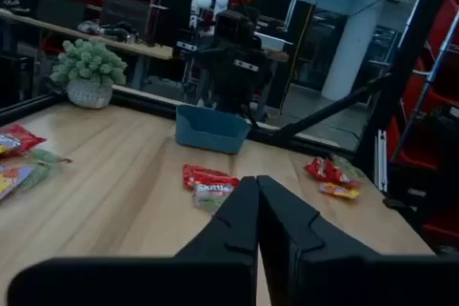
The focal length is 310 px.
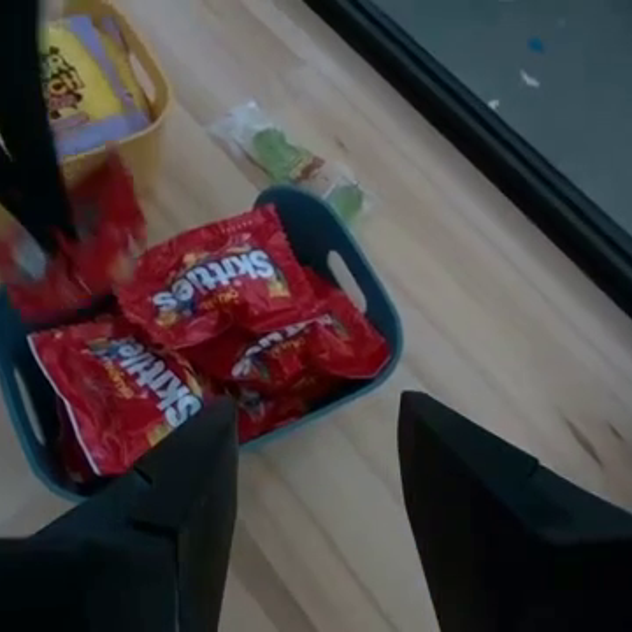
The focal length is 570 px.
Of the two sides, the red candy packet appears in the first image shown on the right.
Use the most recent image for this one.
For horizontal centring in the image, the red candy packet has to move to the right.
